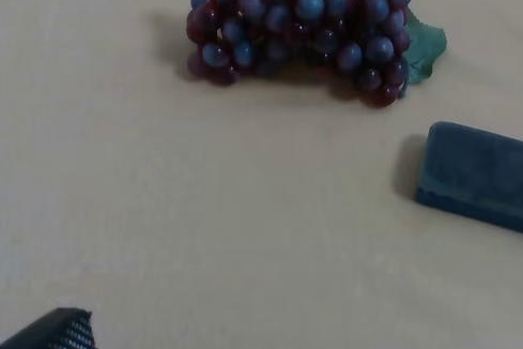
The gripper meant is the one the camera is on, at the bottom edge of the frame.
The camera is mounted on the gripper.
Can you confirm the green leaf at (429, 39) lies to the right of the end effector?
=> Yes.
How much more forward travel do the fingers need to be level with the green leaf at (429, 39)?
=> 37.3 cm.
